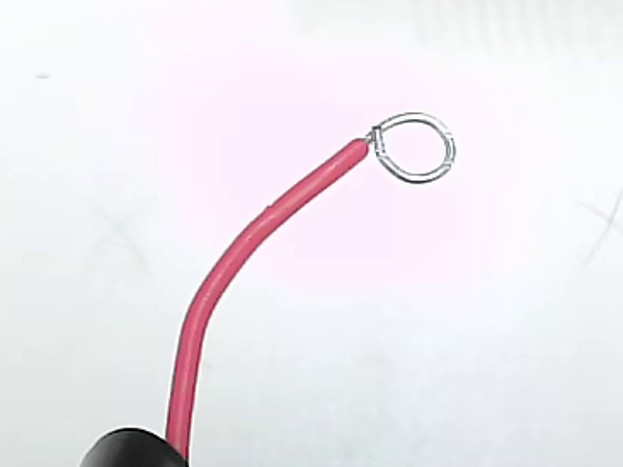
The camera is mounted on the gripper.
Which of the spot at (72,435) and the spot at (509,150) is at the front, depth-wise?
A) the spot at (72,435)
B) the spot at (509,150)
A
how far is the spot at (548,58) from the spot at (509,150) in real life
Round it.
1 in
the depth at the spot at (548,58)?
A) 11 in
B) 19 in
A
